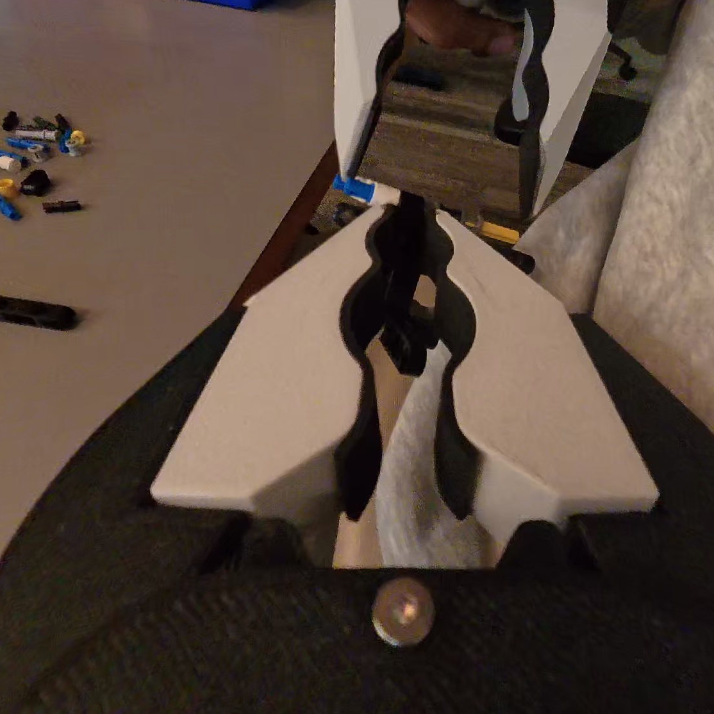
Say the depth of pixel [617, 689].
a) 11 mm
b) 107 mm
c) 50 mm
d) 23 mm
c)
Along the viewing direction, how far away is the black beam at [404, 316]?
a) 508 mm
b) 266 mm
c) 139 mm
c)
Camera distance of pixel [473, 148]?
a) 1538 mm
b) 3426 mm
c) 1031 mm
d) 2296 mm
a)
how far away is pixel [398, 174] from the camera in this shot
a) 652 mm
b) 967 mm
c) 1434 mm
c)
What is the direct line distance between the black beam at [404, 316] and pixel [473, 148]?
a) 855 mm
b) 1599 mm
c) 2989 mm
b)
